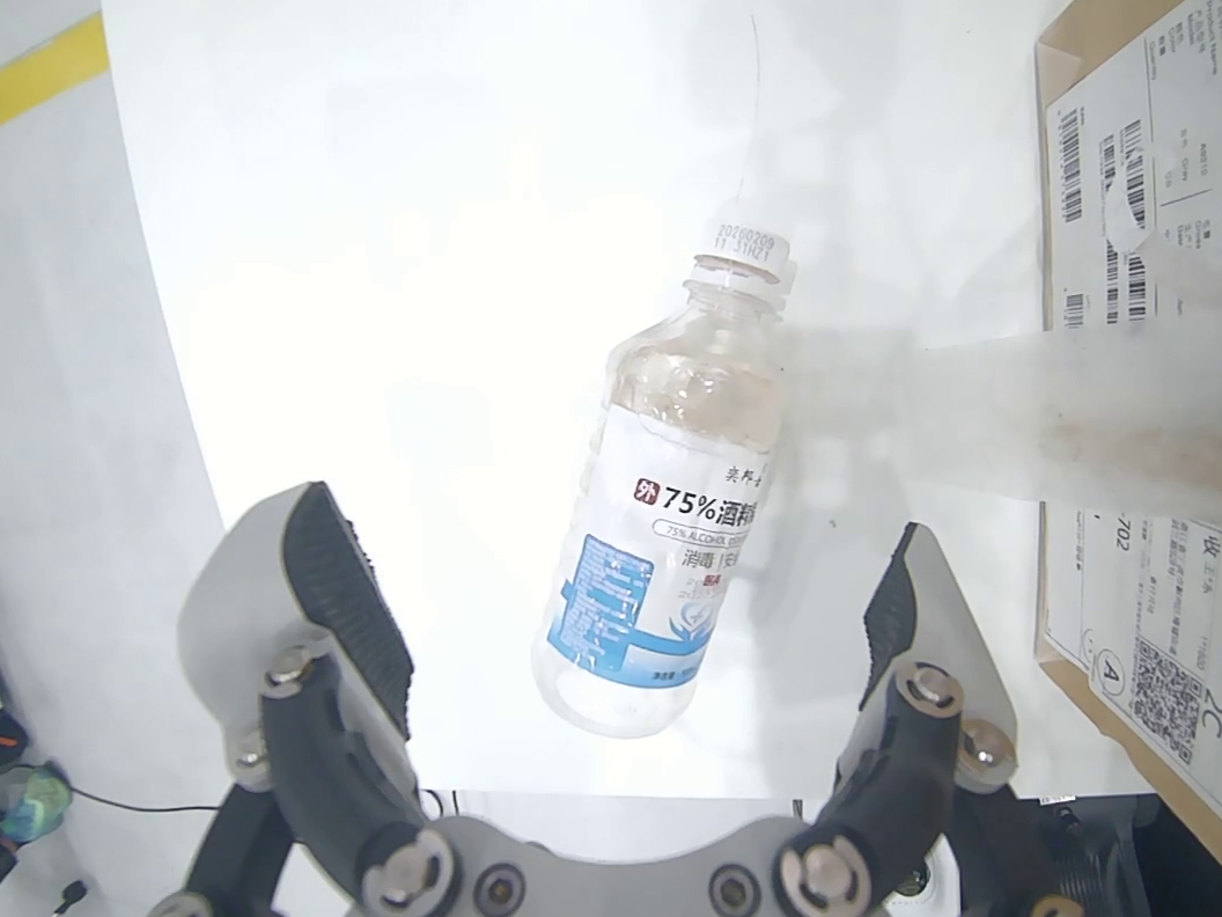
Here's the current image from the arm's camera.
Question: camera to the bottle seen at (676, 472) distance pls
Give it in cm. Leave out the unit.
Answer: 16.9

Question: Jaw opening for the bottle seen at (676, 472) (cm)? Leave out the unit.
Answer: 5.8

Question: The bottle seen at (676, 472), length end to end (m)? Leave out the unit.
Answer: 0.173

